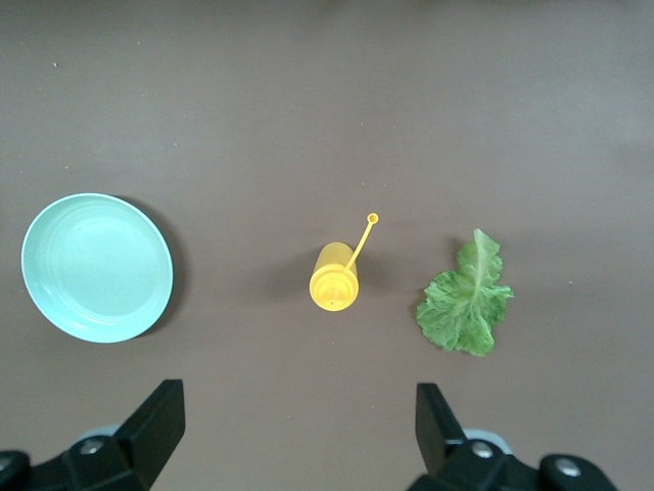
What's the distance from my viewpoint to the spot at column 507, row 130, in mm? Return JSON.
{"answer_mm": 488}
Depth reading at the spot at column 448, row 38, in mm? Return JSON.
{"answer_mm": 472}
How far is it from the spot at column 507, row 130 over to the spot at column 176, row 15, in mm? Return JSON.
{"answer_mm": 430}
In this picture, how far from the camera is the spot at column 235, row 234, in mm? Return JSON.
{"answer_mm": 520}
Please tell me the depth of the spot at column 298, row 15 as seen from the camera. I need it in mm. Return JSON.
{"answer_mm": 473}
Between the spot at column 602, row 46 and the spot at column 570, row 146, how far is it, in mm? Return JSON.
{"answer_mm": 119}
